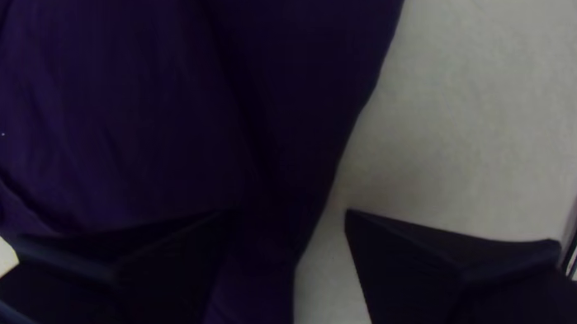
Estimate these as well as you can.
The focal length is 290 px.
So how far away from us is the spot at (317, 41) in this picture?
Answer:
10.4 centimetres
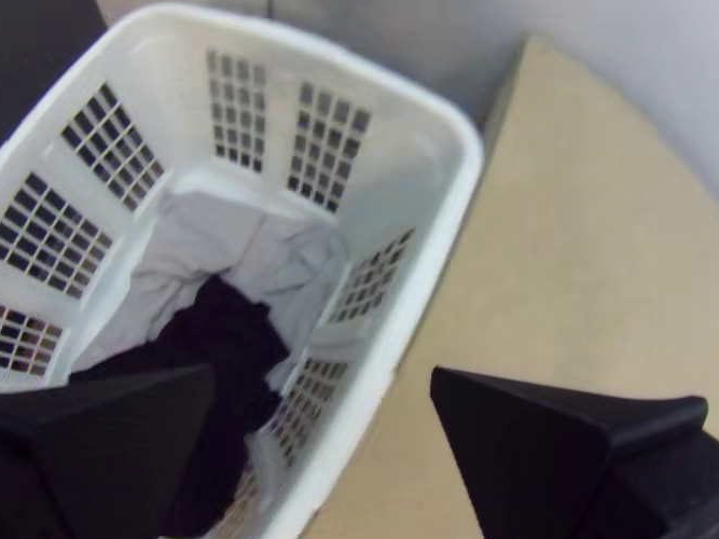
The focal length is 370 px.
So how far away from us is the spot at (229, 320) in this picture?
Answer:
44.4 centimetres
